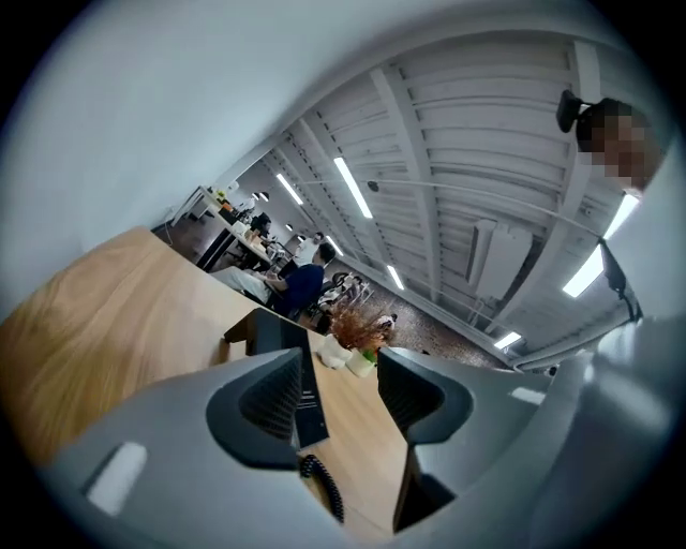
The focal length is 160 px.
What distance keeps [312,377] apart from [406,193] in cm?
304.1

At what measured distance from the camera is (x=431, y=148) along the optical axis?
61.24 inches

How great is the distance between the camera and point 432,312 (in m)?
4.375

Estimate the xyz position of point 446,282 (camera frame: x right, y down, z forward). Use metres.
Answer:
(2.731, 0.251, 3.758)

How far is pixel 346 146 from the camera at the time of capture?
2508 mm

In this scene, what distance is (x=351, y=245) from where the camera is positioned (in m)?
5.247

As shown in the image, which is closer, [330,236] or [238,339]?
[238,339]

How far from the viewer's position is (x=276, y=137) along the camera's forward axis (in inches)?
118.37

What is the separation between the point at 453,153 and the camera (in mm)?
1405

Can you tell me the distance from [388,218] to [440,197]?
5.029 ft

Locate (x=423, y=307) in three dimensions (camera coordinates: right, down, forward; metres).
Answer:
(2.510, 1.043, 4.533)

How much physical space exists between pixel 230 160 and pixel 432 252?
398.8cm

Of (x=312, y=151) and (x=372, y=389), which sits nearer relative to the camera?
(x=372, y=389)

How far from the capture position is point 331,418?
26.0 cm

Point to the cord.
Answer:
(323, 489)

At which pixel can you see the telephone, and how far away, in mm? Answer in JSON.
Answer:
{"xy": [276, 331], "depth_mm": 218}

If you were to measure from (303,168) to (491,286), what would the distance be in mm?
5055

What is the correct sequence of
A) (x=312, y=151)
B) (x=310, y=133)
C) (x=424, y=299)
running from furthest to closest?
(x=424, y=299) → (x=312, y=151) → (x=310, y=133)

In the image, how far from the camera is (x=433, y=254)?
287.7 cm
